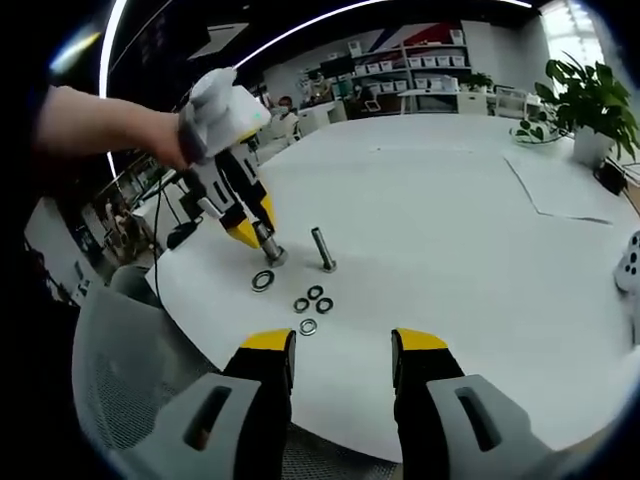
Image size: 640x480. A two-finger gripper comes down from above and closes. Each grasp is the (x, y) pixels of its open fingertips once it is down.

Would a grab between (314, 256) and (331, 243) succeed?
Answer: Yes

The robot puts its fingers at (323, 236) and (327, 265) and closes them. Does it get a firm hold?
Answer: Yes

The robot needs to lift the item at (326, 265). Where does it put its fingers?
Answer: [[307, 250], [341, 250]]

